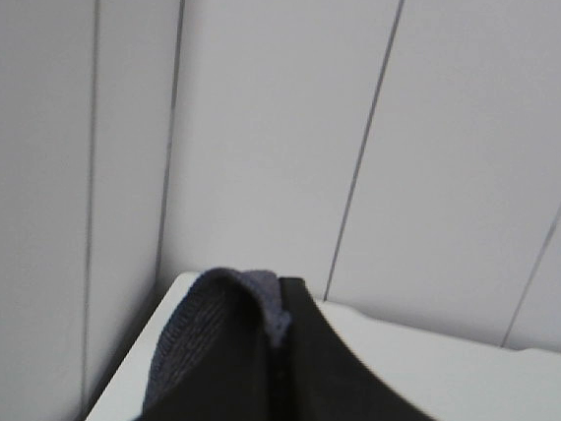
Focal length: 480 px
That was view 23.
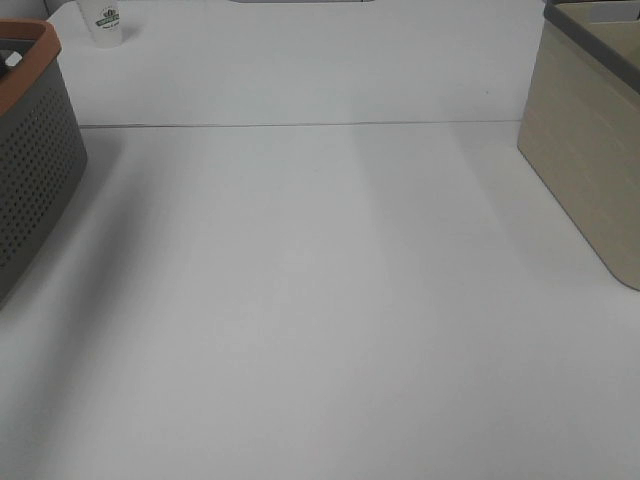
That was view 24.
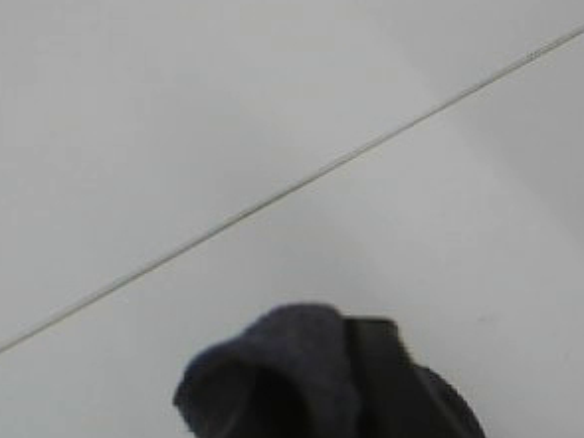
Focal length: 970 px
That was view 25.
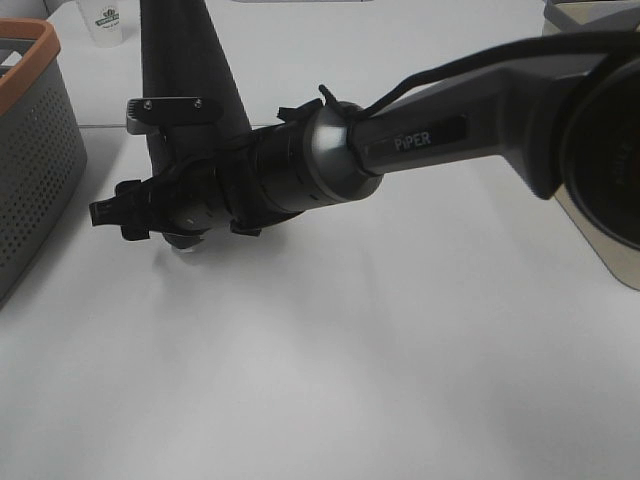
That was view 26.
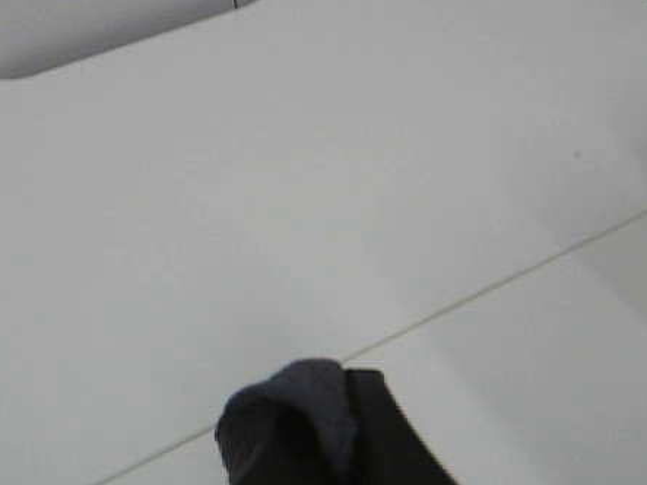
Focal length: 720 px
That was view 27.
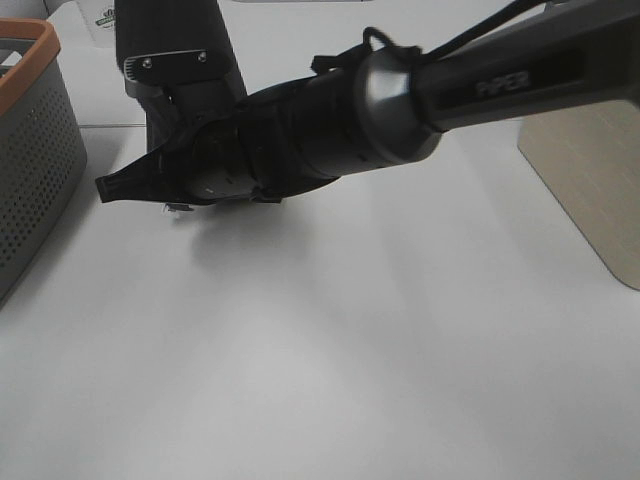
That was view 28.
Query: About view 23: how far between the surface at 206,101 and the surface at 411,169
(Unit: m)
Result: roughly 0.435 meters
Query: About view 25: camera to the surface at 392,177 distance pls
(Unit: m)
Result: That's 0.549 meters.
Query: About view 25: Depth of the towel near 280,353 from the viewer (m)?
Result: About 0.107 meters.
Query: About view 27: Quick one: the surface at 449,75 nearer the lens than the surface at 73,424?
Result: No.
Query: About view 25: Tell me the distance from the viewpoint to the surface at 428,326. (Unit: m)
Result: The depth is 0.497 meters.
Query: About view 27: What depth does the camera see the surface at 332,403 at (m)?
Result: Depth: 0.103 meters.
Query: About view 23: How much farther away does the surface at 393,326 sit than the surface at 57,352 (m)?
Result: Approximately 0.434 meters.
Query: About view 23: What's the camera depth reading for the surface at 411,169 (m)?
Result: The surface at 411,169 sits about 0.982 meters away.
